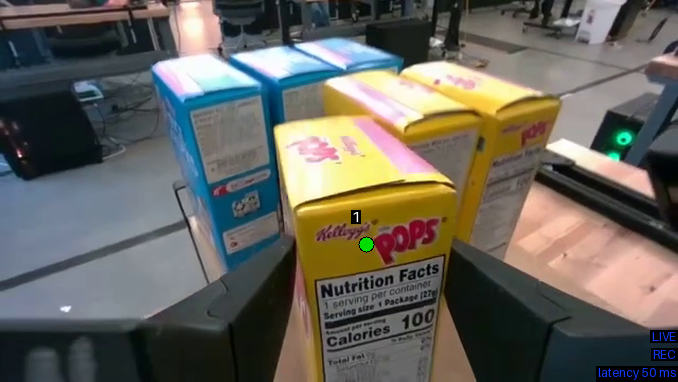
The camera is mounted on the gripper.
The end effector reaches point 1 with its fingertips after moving 0.4 centimeters left, 1.4 centimeters up and 1.9 centimeters back.
